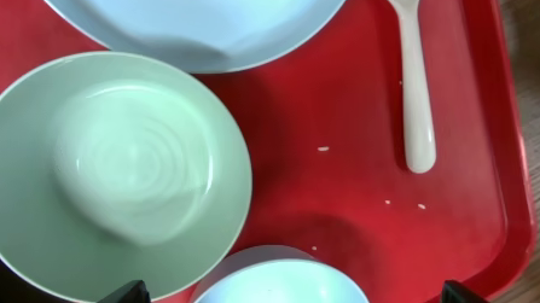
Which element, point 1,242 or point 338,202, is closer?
point 1,242

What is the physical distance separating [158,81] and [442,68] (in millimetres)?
177

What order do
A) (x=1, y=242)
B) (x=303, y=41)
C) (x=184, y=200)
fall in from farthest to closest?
1. (x=184, y=200)
2. (x=303, y=41)
3. (x=1, y=242)

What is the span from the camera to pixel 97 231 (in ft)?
0.740

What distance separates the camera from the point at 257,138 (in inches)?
9.34

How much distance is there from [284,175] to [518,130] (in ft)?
0.535

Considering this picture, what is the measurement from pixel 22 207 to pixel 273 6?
16.4cm

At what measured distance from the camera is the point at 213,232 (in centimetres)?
21.5

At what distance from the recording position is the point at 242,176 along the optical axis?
201mm

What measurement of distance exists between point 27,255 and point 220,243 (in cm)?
8.8

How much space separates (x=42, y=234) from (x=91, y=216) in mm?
30

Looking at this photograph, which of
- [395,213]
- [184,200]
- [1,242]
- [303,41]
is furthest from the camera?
[395,213]

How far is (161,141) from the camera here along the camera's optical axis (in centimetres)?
22.5

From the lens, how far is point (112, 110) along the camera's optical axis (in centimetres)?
21.7

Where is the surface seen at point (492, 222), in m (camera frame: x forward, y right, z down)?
(0.283, 0.168, 0.054)

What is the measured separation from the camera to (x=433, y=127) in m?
0.258

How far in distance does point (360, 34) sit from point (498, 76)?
98mm

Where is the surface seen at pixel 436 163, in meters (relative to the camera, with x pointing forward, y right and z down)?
(0.264, 0.116, 0.008)

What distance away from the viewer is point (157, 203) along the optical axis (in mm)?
231

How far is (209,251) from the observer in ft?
0.677

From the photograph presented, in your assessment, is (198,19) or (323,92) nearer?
(198,19)

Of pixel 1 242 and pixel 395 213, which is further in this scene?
pixel 395 213

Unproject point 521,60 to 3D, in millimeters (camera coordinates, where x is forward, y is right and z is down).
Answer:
(265, 177, -64)
